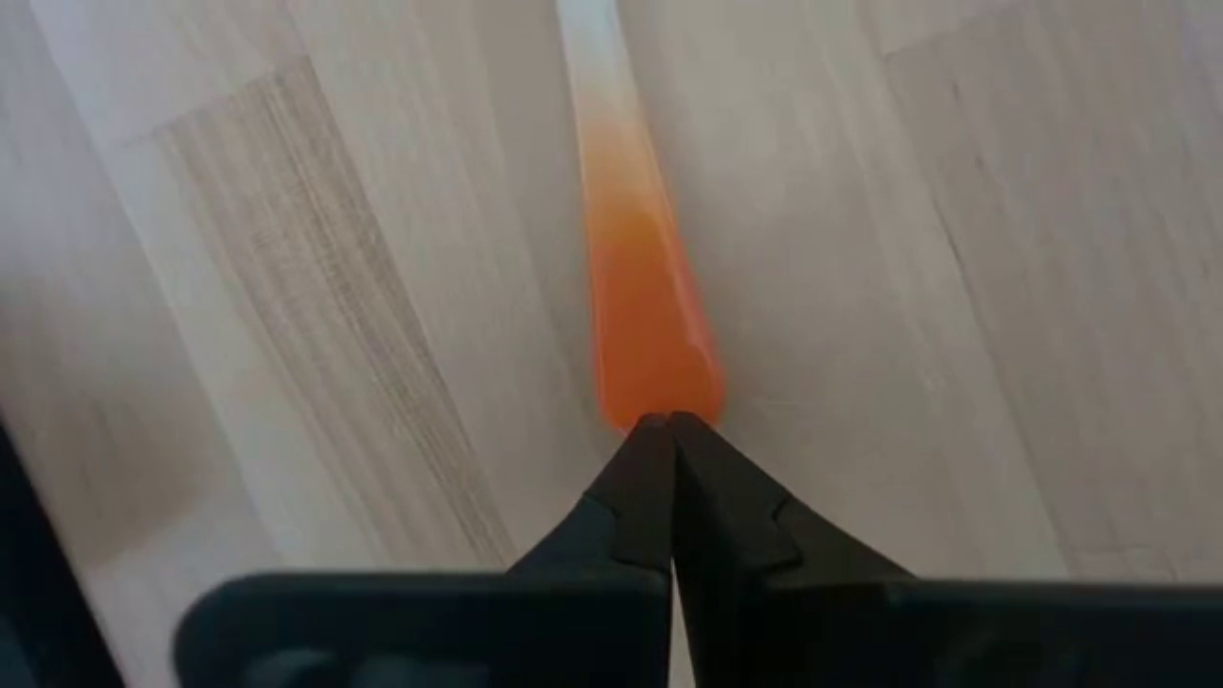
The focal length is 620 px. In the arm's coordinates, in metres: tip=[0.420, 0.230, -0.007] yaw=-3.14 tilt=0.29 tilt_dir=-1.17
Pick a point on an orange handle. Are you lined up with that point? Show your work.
Orange handle: pixel (660, 373)
Where the gripper would land: (670, 448)
Error right in the image: about -0.002 m
Error up in the image: about 0.014 m
Image right, in the arm's axes = (cos(yaw), sin(yaw)) = (cos(-3.14), sin(-3.14)) = (-1.000, -0.002)
Image up, in the arm's axes = (-sin(yaw), cos(yaw)) = (0.002, -1.000)
Move = error right * image right + error up * image up = -0.002 * (-1.000, -0.002) + 0.014 * (0.002, -1.000) = (0.002, -0.014) m
Goal = tip + move = (0.420, 0.230) + (0.002, -0.014) = (0.422, 0.216) m
Distance to move = sqrt(0.002^2 + (-0.014)^2) = 0.014 m
Lined up (within 0.02 m)? 0.014 < 0.02, so yes
